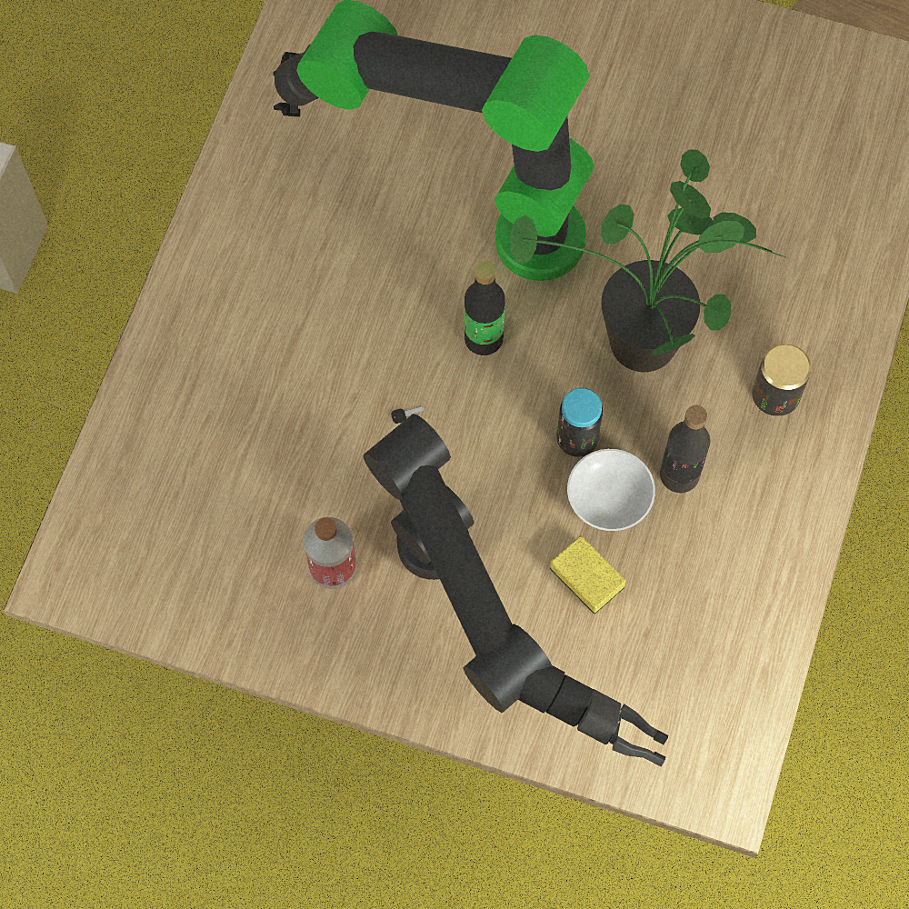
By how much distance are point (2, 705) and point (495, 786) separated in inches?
36.47

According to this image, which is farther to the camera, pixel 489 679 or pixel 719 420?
pixel 719 420

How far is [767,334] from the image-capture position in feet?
10.171

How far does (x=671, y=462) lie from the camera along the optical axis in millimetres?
2917

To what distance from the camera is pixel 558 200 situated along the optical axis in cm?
293.7

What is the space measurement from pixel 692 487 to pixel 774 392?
0.186 meters

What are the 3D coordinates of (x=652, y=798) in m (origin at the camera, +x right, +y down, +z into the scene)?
(0.279, 0.486, 2.835)

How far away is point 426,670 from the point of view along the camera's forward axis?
9.530ft

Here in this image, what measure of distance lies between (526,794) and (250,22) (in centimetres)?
174.9

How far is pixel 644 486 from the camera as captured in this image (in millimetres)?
2992

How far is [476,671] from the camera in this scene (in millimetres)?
2646

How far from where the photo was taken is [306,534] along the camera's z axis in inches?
112.10

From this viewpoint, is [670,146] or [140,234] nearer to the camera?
[670,146]

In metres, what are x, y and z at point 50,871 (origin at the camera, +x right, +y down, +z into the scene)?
(-0.726, 0.749, 3.607)

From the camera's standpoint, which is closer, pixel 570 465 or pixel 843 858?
pixel 570 465

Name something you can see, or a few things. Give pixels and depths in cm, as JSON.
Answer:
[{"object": "key", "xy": [403, 414], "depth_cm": 304.9}]

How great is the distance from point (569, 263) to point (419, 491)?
1.914 feet

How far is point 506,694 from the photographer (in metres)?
2.645
